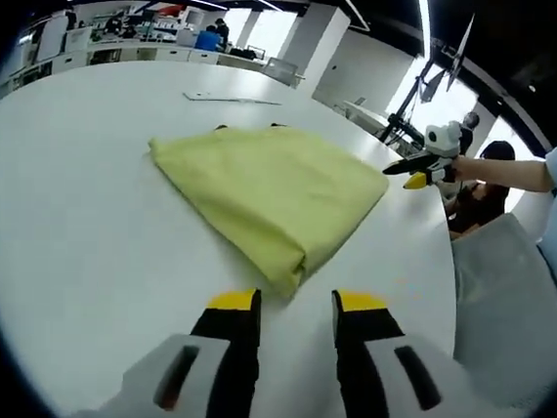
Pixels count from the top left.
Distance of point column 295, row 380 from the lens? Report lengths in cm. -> roughly 9.1 cm
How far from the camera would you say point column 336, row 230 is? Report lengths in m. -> roughly 0.201 m
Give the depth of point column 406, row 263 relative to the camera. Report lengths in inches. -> roughly 8.4 in
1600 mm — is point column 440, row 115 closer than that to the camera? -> no
